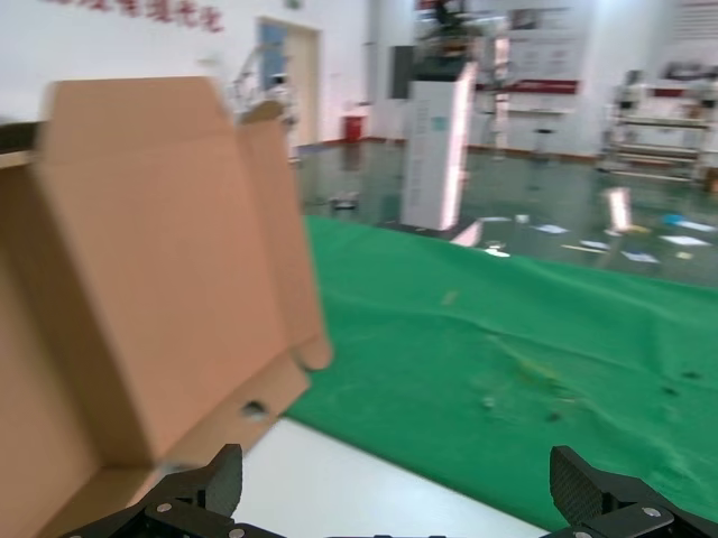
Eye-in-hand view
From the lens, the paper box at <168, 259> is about 34.5 centimetres away.
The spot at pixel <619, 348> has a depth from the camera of 54.5 centimetres.
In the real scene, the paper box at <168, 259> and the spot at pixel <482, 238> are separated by 319.9 centimetres, point to point.
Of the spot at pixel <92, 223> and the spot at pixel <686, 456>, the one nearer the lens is the spot at pixel <92, 223>.
